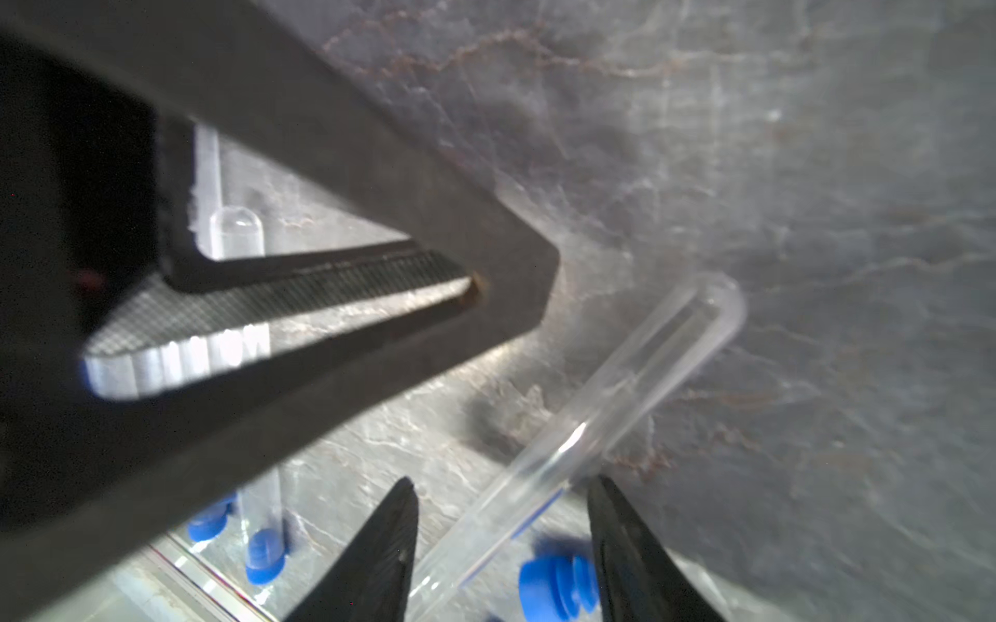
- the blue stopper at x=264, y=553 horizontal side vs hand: Left
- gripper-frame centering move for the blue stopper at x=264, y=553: Left: 0.108 metres, down: 0.078 metres
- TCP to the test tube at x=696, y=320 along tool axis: 0.005 metres
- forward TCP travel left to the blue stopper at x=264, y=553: 0.031 metres
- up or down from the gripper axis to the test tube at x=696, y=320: Up
